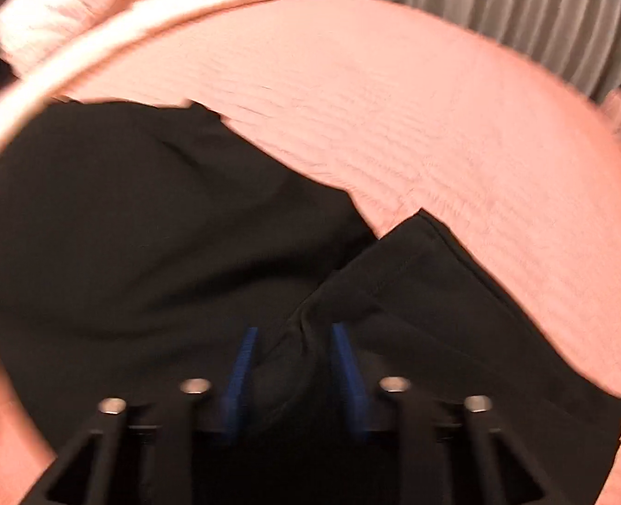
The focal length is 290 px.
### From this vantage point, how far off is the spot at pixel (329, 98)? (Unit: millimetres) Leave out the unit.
256

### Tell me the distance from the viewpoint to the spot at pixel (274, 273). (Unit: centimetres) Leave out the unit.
15.5

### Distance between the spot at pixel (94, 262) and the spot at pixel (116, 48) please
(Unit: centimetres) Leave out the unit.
51.6

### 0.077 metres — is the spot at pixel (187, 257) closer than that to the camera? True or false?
false

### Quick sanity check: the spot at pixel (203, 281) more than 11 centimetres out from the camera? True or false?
true

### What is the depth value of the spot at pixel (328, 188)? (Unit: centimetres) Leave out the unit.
19.0

